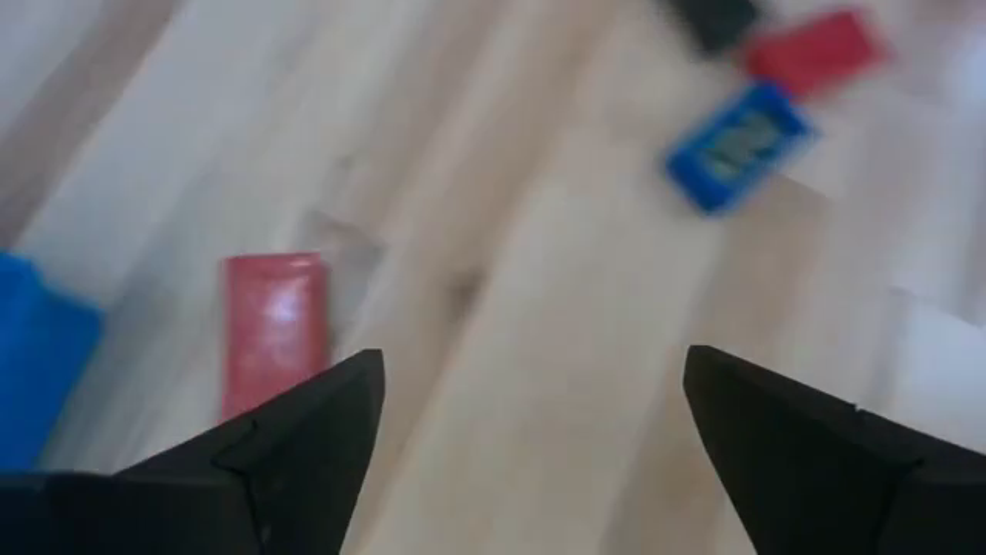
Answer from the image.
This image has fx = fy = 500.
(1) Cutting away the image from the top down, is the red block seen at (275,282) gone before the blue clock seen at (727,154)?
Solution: no
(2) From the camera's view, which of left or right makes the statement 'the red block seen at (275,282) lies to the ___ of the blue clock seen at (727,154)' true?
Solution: left
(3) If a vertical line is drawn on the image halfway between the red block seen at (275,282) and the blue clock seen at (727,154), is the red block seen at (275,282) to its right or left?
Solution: left
